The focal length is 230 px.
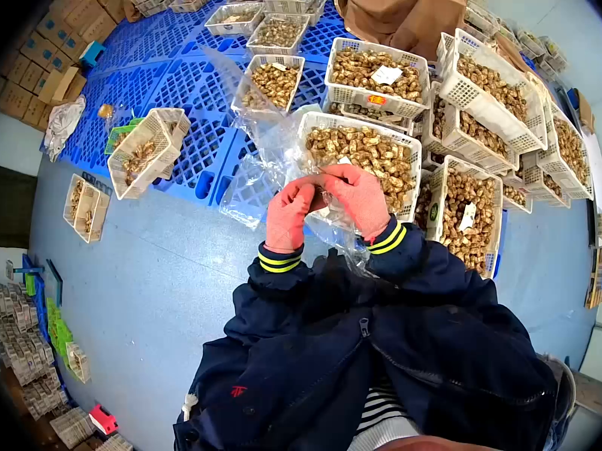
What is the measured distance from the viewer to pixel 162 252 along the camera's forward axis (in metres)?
1.391

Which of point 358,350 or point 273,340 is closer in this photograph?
point 358,350

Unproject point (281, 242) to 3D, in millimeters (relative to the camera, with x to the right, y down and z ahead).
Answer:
(-28, 25, 332)

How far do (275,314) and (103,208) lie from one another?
1.940m

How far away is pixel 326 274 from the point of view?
0.548m

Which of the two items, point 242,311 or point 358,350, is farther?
point 242,311

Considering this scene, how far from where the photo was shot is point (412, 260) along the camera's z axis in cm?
30.2

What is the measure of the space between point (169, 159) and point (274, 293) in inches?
45.68

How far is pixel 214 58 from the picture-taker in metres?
1.399

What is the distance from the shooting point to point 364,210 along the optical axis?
320 mm

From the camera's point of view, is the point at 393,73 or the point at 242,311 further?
the point at 393,73

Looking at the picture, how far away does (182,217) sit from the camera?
139.7cm

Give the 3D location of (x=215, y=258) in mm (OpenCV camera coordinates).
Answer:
(-531, 204, 1368)

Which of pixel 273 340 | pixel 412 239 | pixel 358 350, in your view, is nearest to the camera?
pixel 358 350

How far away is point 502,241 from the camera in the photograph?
3.968 ft

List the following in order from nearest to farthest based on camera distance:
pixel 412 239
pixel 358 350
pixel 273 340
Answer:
pixel 358 350 < pixel 273 340 < pixel 412 239

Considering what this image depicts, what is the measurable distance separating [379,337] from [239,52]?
6.153 ft

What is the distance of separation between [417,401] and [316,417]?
84 mm

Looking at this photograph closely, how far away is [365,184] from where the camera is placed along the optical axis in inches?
12.80

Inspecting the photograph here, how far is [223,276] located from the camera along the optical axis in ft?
4.455

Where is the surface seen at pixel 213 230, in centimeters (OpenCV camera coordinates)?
(-55.1, 3.1, 137.9)

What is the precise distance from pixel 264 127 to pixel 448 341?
1287 mm

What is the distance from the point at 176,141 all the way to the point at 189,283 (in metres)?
0.912
